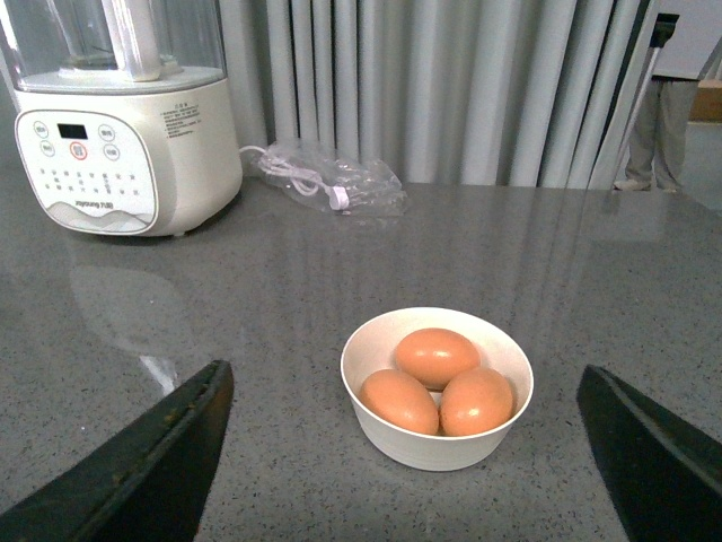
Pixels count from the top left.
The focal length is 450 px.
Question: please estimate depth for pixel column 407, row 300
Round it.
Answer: That's 0.42 m.

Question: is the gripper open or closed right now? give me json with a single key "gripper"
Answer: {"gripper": "open"}

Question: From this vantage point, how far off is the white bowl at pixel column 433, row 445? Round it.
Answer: I'd say 0.24 m.

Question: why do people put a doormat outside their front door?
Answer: so people can wipe the dirt off their shoes before coming in.

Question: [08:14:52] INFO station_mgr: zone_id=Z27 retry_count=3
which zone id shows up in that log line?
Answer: the zone id is z27.

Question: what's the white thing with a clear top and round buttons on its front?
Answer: it's a countertop kitchen appliance with a see-through container on top.

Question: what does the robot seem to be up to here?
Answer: it looks like the gripper is moving in on the eggs in the bowl, maybe to pick one up.

